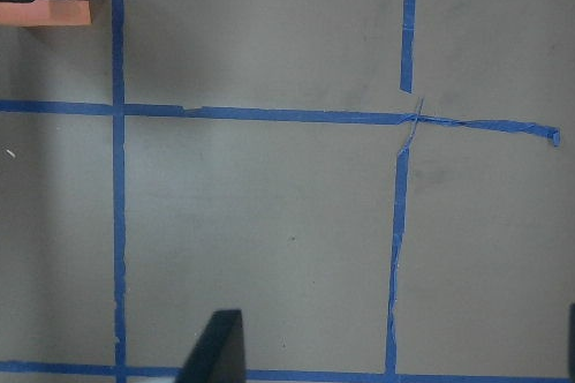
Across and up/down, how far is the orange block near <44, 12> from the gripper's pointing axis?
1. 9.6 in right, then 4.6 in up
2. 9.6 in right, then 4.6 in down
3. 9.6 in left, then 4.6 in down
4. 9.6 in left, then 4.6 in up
4
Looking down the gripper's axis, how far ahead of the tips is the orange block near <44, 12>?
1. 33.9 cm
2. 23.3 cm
2
